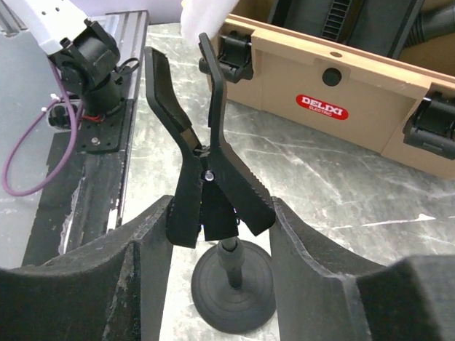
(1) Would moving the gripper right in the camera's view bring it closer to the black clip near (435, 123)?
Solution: Yes.
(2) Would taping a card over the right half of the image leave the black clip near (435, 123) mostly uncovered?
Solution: No.
